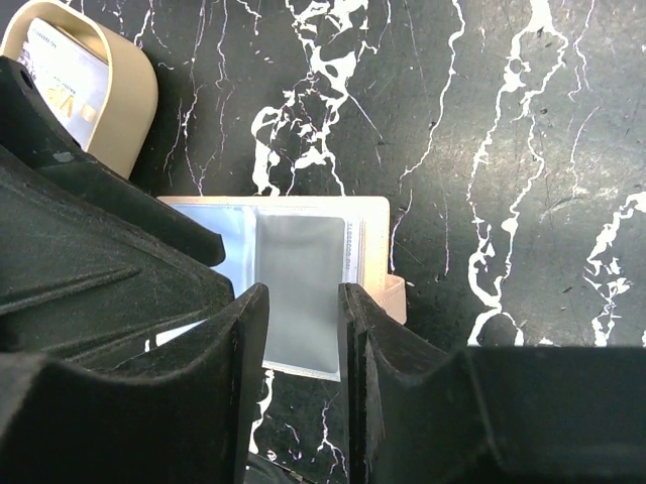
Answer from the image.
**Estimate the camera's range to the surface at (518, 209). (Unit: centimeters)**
About 19.1 cm

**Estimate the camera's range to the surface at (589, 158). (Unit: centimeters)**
About 17.9 cm

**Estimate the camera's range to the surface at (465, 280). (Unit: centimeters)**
About 20.1 cm

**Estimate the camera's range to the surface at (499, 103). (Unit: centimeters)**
About 19.1 cm

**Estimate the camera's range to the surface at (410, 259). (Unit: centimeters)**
About 21.1 cm

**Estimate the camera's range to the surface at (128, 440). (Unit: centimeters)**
About 4.6 cm

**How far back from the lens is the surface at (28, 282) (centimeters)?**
About 11.6 cm

